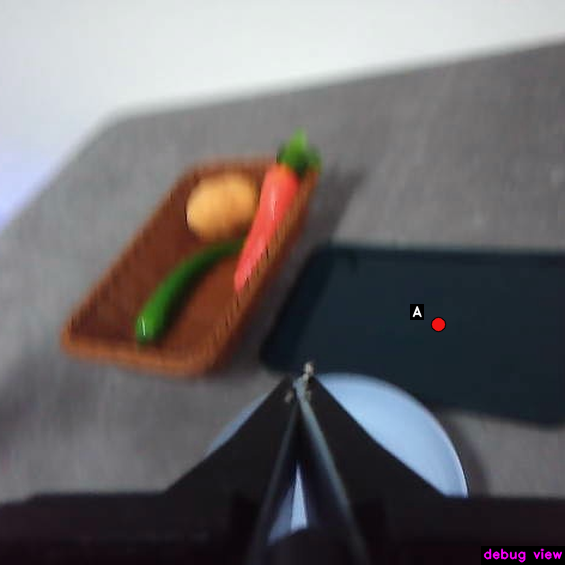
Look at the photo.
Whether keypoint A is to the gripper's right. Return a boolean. True
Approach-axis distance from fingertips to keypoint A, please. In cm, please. 30.3cm.
